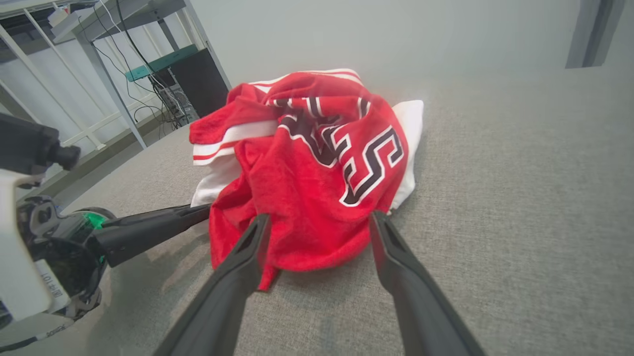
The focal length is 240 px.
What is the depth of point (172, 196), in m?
0.30
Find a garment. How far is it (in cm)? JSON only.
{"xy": [307, 145], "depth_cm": 14.7}
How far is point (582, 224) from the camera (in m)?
0.13
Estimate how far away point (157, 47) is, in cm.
198.5
